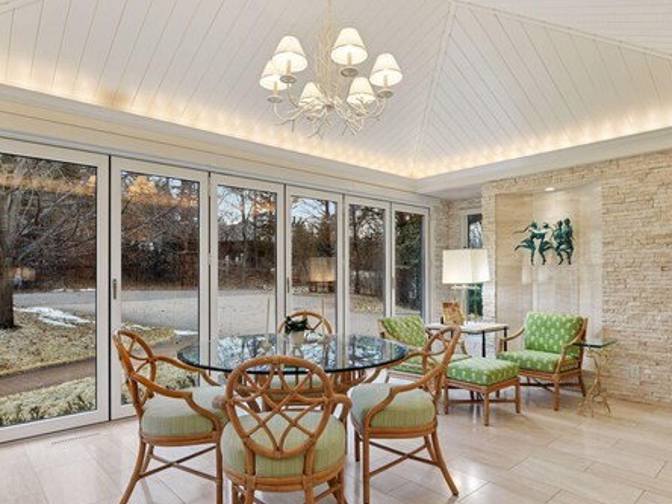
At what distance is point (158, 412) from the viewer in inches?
96.1

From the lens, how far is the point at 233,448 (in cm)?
201

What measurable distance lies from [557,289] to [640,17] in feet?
10.3

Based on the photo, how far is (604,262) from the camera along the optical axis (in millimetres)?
4922

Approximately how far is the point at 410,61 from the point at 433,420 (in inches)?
135

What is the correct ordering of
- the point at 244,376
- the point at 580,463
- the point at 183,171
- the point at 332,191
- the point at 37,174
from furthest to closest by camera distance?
the point at 332,191, the point at 183,171, the point at 37,174, the point at 580,463, the point at 244,376

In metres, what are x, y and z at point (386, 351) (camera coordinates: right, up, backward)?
(0.33, -0.66, -2.91)

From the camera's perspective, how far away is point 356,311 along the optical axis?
6132 millimetres

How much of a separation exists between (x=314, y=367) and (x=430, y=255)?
17.7 ft

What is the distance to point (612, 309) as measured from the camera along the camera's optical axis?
4.82 m

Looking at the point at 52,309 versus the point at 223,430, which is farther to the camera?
the point at 52,309

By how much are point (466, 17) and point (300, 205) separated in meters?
2.57

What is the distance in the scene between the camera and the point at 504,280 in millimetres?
5937

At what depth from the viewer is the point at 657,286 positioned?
4503 millimetres

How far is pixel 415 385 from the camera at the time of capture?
2447mm

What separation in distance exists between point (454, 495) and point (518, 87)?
3.86 metres

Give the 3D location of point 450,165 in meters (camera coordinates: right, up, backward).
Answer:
(1.56, 1.16, -6.22)

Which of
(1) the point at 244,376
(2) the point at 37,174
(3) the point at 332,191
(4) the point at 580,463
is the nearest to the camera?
(1) the point at 244,376

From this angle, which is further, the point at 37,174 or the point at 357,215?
the point at 357,215

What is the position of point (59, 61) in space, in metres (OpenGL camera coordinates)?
(-2.08, 1.43, -3.50)

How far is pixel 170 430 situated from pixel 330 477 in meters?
0.94

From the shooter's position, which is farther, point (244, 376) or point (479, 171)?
point (479, 171)

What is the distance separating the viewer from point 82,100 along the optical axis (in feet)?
12.4
